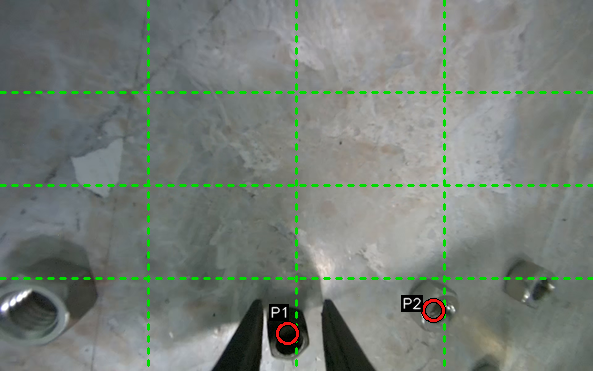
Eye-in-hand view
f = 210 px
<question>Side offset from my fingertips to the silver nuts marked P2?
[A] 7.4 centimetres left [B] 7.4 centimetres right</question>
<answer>[B] 7.4 centimetres right</answer>
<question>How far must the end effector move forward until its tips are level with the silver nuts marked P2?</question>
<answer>0.8 centimetres</answer>
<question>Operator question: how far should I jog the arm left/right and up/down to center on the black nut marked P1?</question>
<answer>0.1 centimetres left / 0.6 centimetres down</answer>
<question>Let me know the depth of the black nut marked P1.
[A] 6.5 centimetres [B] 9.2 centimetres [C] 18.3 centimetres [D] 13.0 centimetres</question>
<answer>[B] 9.2 centimetres</answer>
